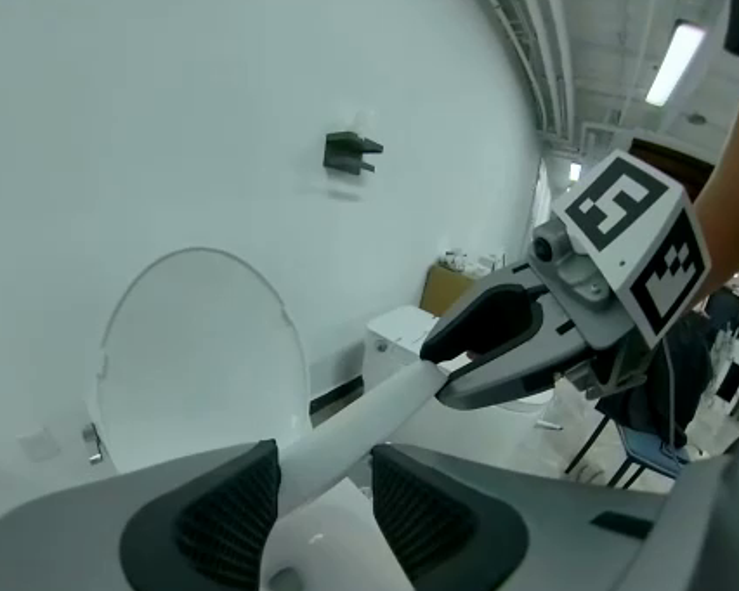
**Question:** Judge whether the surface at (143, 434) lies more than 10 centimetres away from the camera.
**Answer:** yes

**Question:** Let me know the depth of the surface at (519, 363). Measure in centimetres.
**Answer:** 15.1 centimetres

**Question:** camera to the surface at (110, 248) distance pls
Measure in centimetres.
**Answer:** 37.1 centimetres

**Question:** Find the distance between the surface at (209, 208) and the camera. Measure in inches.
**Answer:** 20.6 inches

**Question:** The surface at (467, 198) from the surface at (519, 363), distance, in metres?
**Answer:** 1.746 metres

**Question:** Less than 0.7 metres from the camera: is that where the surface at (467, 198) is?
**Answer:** no

